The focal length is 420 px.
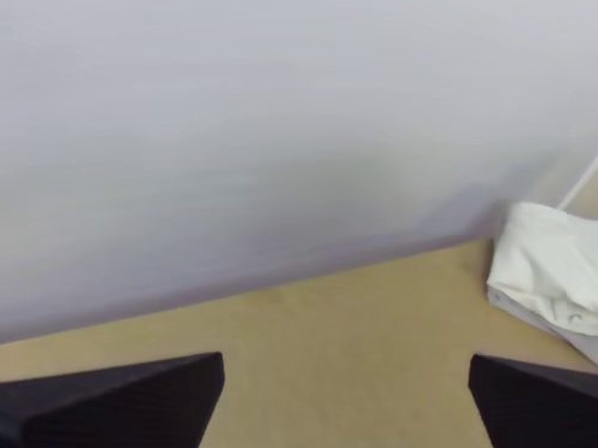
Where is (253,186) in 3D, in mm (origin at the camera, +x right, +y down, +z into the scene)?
(-53, -44, 482)

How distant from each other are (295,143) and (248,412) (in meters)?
0.290

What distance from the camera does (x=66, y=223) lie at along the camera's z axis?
397 millimetres

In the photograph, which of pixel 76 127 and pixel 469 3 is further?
pixel 469 3

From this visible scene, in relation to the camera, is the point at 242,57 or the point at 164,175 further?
the point at 164,175

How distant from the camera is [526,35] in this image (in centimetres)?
44.3

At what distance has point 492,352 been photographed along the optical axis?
1.647 feet

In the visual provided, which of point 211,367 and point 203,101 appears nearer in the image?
point 211,367

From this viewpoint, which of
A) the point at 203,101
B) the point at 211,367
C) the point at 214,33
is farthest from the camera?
the point at 203,101

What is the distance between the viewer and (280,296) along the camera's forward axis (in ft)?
1.617

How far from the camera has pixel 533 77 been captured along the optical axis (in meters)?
0.518

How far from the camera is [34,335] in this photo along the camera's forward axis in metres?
0.488

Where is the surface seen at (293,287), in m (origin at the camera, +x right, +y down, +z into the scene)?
(-0.007, 0.077, 0.508)

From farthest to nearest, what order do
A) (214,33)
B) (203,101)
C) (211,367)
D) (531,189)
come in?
(531,189), (203,101), (214,33), (211,367)

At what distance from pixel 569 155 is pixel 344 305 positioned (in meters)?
0.653

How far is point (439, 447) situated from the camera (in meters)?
0.395

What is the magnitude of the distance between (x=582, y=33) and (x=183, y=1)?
551 mm

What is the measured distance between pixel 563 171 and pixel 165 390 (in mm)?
991

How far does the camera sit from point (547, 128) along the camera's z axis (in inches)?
25.36

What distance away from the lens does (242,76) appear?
14.41 inches

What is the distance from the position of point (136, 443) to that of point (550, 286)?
627mm

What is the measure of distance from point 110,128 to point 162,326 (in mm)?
216

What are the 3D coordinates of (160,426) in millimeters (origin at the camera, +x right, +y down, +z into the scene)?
(-29, 40, 73)
